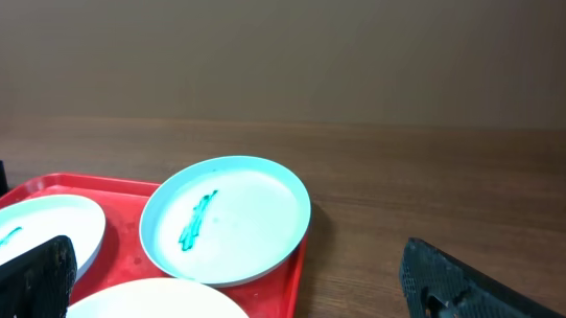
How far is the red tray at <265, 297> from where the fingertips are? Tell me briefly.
23.3 centimeters, roughly.
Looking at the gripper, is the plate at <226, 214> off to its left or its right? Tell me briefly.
Left, as far as I can tell.
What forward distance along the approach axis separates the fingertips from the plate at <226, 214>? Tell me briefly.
23.7 centimeters from the fingertips.
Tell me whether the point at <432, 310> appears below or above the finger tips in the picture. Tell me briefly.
The point at <432, 310> appears below the finger tips in the picture.
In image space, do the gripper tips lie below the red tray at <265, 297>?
No.
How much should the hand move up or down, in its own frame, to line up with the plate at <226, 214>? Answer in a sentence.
It's 17.8 centimeters down in the gripper's frame.
